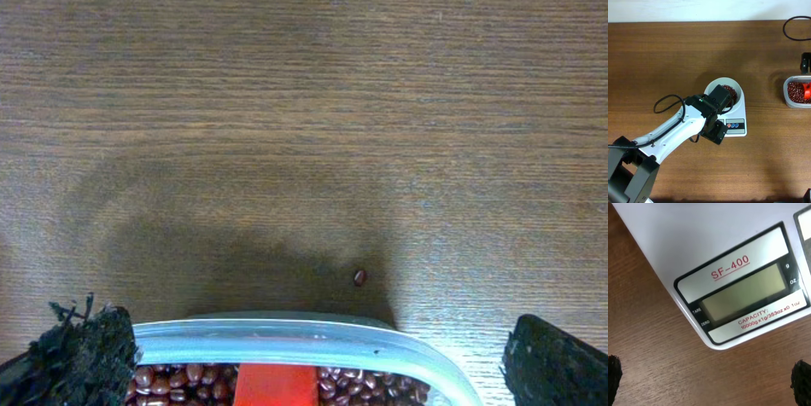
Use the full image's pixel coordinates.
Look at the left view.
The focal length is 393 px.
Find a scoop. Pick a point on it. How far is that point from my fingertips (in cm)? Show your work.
Where the fingertips would meet: at (324, 331), depth: about 9.5 cm
Scoop: at (274, 385), depth: about 14.8 cm
Forward = object depth - fingertip depth = 14.8 - 9.5 = 5.3 cm
Right of the fingertips: about -1.9 cm
Down from the fingertips: about 4.0 cm
Distance = sqrt(forward^2 + right^2 + down^2) = sqrt(5.3^2 + (-1.9)^2 + 4.0^2) = 6.9 cm
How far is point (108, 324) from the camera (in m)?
0.084
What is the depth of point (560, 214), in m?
0.198
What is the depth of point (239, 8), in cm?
19.4
